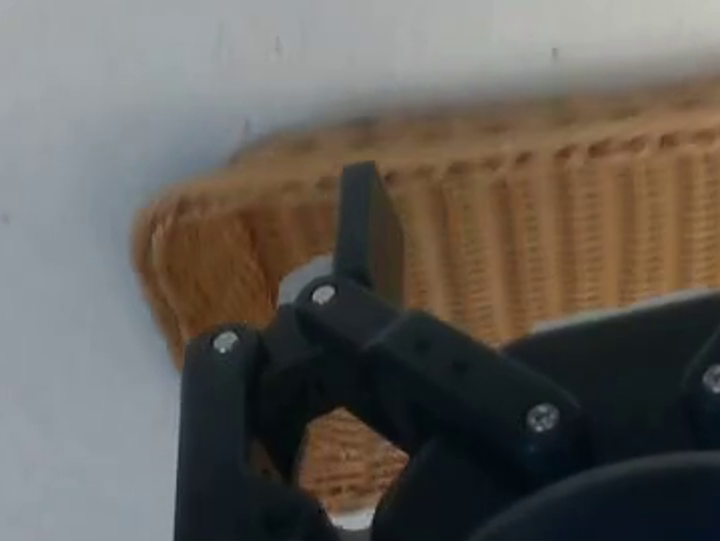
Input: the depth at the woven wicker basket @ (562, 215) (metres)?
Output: It's roughly 0.500 m from the lens.
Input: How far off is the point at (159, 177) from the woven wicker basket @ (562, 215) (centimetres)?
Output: roughly 16.8 cm
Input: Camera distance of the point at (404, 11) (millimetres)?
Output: 459 mm or so.
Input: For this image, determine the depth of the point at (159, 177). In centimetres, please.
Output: Depth: 51.4 cm.
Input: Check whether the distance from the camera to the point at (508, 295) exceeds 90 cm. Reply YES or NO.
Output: NO.
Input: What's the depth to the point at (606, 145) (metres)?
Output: The point at (606, 145) sits about 0.417 m away.
